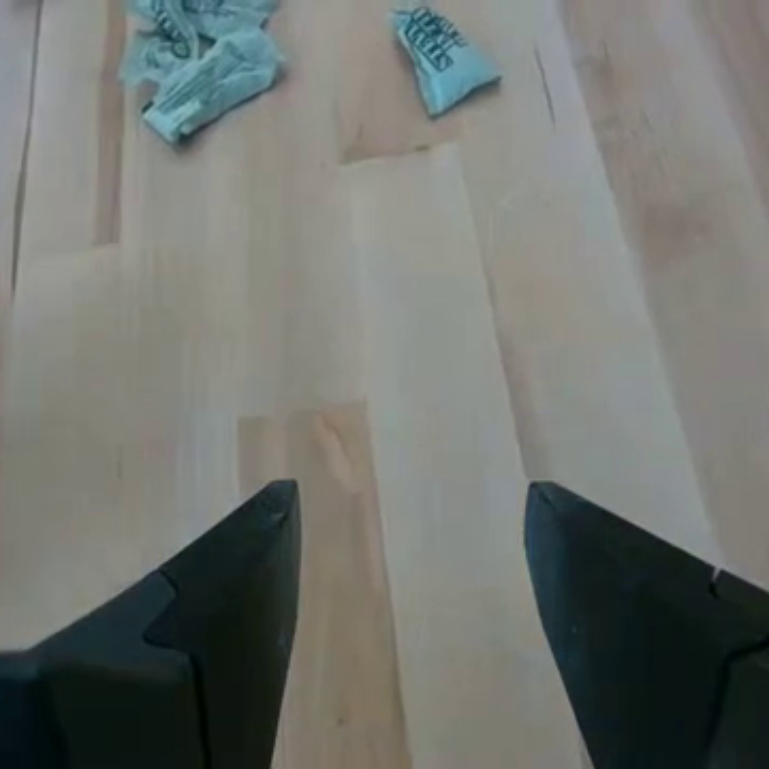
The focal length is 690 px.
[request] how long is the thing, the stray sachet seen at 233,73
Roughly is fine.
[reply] 6cm.
